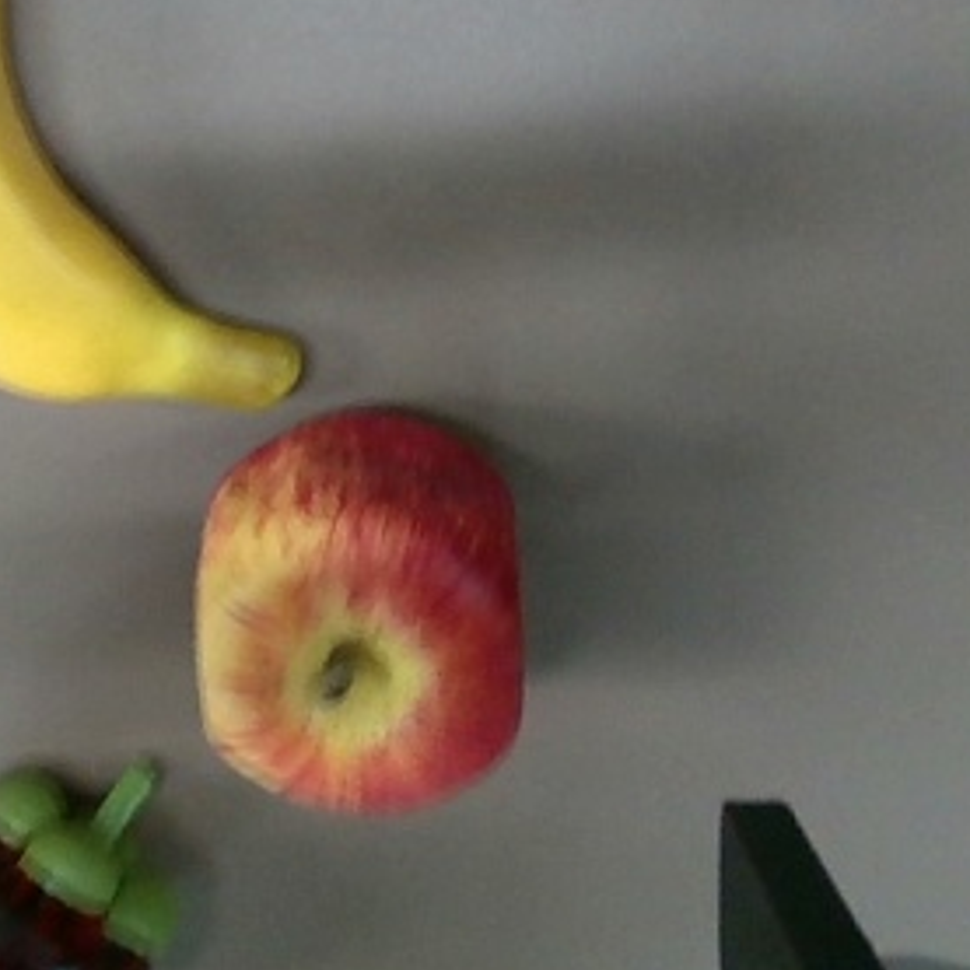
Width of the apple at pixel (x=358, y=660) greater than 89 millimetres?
no
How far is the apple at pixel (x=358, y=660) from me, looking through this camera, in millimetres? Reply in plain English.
The distance from the camera to the apple at pixel (x=358, y=660) is 249 millimetres.
